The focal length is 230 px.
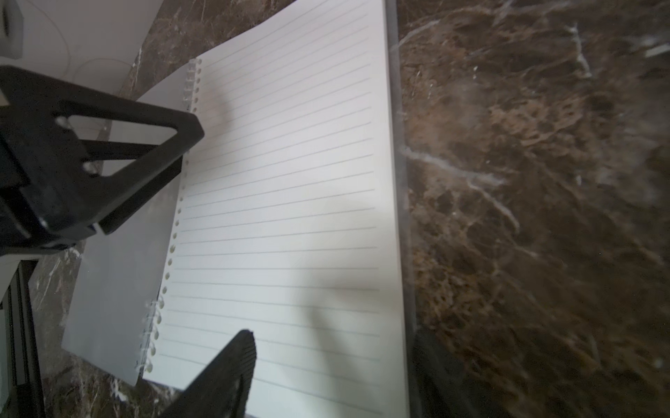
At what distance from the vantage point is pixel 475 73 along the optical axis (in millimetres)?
111

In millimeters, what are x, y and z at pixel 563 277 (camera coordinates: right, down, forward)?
(81, 23, 82)

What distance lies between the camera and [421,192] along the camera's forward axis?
110 millimetres

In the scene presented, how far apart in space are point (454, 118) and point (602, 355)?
96 mm

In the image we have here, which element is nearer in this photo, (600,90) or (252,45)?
(600,90)

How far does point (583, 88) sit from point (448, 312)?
0.320 feet

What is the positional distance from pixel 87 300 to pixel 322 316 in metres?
0.285

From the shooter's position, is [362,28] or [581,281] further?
[362,28]

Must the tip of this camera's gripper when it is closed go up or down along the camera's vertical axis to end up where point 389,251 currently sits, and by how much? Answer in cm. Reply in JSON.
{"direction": "up", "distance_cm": 3.1}

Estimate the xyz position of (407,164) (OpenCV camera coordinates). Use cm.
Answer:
(3.7, -2.0, 11.6)

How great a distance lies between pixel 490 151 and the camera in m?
0.101

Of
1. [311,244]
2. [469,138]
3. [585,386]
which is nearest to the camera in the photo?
[585,386]

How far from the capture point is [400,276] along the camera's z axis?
0.107 meters

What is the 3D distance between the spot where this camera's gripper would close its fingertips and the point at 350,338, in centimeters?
1.8

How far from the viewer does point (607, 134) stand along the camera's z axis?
85 mm

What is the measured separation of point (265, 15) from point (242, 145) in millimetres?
116

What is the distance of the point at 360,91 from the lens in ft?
0.448

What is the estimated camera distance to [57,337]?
25.9cm

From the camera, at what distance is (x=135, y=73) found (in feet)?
1.054

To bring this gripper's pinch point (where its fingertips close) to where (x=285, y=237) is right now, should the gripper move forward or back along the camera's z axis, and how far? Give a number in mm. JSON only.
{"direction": "forward", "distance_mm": 42}

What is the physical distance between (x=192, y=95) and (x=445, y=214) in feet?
0.819

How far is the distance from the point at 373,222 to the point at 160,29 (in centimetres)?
39.4

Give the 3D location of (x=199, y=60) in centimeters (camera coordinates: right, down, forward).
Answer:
(-13.7, -14.2, 24.0)

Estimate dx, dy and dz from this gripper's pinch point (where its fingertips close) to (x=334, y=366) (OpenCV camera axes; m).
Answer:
(0.000, 0.019, 0.015)

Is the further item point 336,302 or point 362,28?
point 362,28

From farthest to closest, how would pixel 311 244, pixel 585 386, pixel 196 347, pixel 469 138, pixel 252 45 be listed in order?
pixel 252 45
pixel 196 347
pixel 311 244
pixel 469 138
pixel 585 386

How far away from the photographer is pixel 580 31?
0.095 metres
